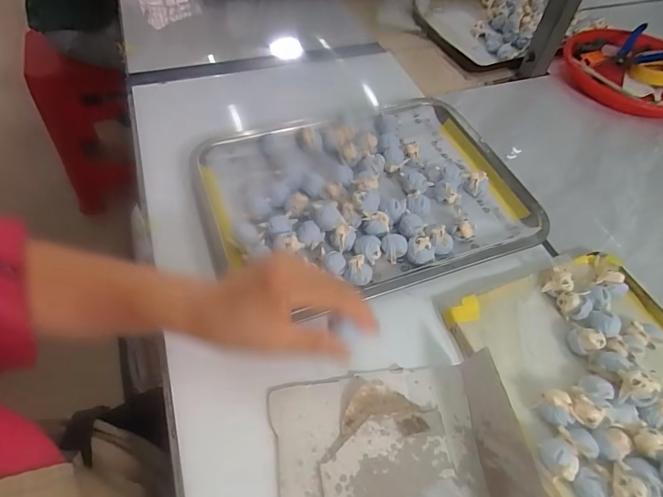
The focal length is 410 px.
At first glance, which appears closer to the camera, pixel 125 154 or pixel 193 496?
pixel 193 496

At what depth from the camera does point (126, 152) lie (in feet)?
5.068

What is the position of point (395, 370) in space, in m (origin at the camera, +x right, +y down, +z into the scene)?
(0.056, 0.106, 0.355)

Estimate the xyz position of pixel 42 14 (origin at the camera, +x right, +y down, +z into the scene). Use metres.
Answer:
(-0.745, -0.604, 1.047)

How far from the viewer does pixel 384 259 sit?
41.7cm

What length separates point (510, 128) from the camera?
0.578 meters

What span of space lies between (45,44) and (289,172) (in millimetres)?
1106

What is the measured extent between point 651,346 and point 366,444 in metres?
0.280

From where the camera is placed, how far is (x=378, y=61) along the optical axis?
673mm

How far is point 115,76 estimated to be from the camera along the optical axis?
118.2 cm

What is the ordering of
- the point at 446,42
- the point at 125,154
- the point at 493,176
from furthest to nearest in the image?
the point at 125,154, the point at 446,42, the point at 493,176

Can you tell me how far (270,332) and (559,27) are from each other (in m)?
0.658

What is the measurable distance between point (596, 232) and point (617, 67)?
363 mm

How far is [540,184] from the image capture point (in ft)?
1.688

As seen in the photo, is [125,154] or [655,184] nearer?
[655,184]

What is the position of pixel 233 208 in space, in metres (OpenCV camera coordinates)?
(-0.105, -0.042, 0.434)

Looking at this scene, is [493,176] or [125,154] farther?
[125,154]

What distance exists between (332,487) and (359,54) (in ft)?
2.018

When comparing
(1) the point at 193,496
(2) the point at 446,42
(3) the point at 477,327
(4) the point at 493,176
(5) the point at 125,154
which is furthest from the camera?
(5) the point at 125,154

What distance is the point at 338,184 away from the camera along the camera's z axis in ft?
1.475

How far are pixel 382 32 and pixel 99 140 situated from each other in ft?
3.977

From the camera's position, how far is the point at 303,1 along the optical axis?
867 mm

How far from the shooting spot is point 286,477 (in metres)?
0.300
